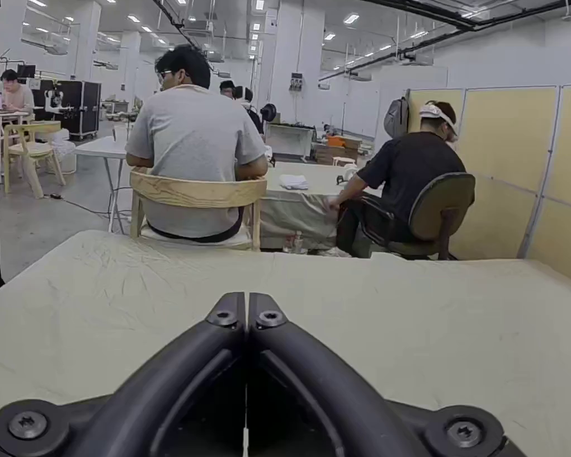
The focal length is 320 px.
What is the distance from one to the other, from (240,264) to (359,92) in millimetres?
7112

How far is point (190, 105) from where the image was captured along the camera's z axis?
1087 millimetres

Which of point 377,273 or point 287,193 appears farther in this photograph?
point 287,193

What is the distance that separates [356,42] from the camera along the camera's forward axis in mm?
7015

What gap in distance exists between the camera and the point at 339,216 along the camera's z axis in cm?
210.3

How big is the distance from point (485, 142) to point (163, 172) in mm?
2233

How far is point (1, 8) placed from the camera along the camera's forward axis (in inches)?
118.90

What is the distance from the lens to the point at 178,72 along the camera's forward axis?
115.8 centimetres

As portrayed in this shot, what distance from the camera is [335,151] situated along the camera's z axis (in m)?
6.37

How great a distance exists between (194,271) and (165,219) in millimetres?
294

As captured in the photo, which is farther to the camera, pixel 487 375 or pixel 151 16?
pixel 151 16

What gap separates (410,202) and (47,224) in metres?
2.42

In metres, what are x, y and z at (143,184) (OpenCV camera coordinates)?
(-0.498, -0.140, 1.036)

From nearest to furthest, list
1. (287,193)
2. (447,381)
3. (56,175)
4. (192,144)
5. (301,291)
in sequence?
(447,381) < (301,291) < (192,144) < (287,193) < (56,175)

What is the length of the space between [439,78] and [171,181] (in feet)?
11.15

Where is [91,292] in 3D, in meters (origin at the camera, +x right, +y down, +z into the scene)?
(-0.476, 0.184, 0.702)

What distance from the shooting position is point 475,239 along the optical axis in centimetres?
214.4

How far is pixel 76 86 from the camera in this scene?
189.12 inches

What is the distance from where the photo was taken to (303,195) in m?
2.02

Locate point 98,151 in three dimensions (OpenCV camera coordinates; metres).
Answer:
(-0.893, -0.336, 1.307)

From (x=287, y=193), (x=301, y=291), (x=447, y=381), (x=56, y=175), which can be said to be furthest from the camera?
(x=56, y=175)

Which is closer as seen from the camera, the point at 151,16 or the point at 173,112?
the point at 173,112

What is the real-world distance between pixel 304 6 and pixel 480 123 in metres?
5.22
